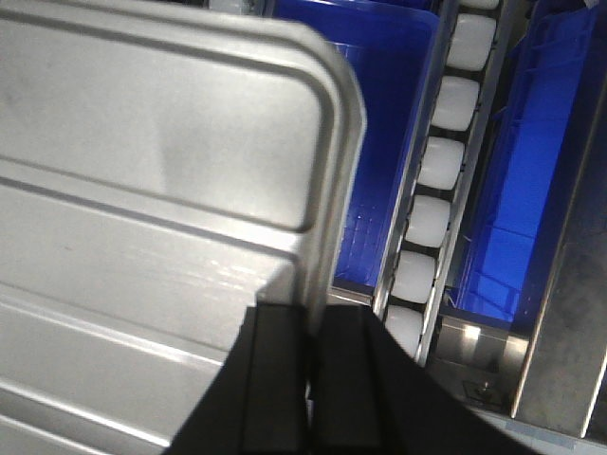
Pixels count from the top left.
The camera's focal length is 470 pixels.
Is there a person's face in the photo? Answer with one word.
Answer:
No
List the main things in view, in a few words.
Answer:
Ribbed grey object, white rollers, metal rails, blue panels, black gripper fingers
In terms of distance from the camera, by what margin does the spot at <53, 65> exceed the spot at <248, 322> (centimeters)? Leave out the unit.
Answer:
2.1
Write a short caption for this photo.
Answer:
A ribbed silvery-grey object is next to a row of white rollers and blue panels, with black gripper fingers at the bottom.
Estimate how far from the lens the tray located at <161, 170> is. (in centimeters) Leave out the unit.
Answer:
12.6
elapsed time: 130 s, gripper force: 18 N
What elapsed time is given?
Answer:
The elapsed time given is 130 s.
